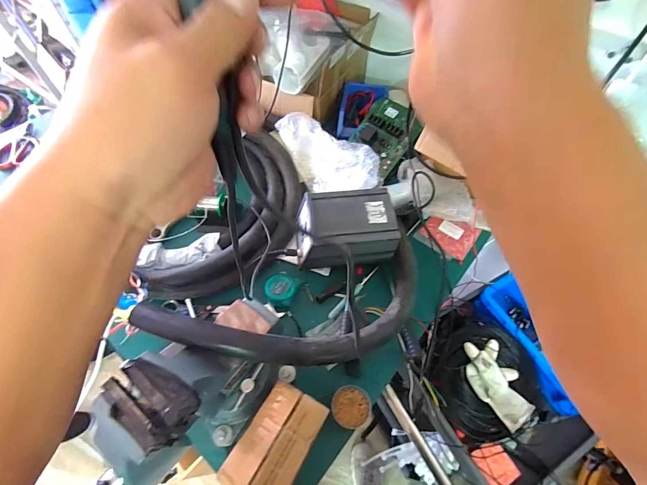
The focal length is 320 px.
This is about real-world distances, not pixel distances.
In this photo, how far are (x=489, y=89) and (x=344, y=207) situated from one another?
51.1cm

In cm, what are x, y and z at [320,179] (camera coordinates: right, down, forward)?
(-0.8, -15.4, 79.4)

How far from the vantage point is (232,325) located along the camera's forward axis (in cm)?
49.9

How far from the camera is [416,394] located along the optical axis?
2.241 ft

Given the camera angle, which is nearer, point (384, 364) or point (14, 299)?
point (14, 299)

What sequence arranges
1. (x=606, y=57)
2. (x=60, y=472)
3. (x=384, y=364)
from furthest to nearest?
(x=60, y=472) → (x=384, y=364) → (x=606, y=57)

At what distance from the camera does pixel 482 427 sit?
0.66 metres

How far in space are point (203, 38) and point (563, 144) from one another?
140mm

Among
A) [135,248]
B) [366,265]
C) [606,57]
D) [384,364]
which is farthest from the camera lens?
[366,265]

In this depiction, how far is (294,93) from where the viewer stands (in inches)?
33.94

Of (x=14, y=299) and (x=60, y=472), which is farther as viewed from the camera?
(x=60, y=472)

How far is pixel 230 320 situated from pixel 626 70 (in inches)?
25.09

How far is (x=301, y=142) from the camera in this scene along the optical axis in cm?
82.4

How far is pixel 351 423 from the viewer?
526 millimetres

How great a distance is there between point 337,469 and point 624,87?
136.9 cm

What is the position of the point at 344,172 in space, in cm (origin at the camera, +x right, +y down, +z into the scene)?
(5.0, -16.5, 77.0)

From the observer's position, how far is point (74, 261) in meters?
0.14

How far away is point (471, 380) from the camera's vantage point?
2.271 ft

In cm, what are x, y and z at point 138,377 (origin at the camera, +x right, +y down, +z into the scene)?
(-22.5, 16.5, 39.5)

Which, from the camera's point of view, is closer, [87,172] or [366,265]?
[87,172]

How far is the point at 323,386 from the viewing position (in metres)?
0.57

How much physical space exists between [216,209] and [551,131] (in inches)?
26.92

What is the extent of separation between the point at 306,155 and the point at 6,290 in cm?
73.6
